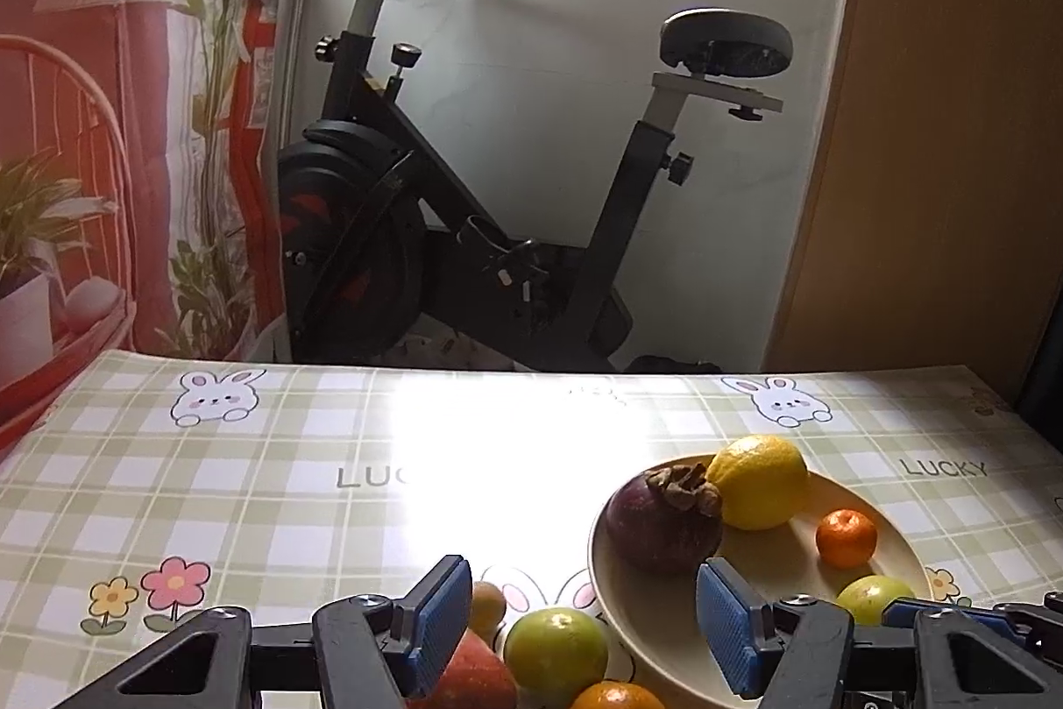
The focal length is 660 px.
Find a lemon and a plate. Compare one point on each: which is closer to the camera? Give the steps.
Lemon: at (757, 474), depth ≈ 36.0 cm
Plate: at (649, 609), depth ≈ 32.6 cm
Depths: 32.6 < 36.0
Answer: plate
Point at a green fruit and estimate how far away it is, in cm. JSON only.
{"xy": [557, 652], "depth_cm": 25.9}
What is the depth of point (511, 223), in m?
1.389
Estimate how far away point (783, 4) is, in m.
1.046
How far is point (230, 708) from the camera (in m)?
0.067
